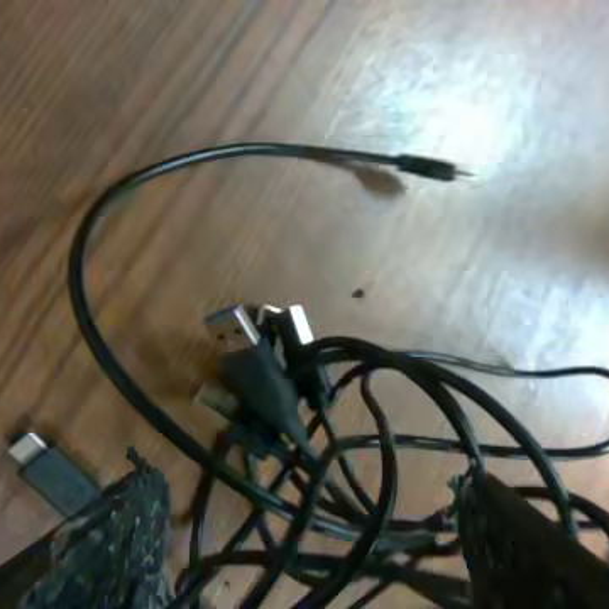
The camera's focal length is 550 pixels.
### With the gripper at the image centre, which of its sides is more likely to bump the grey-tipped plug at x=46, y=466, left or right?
Left.

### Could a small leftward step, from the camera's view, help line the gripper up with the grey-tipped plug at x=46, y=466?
Yes.

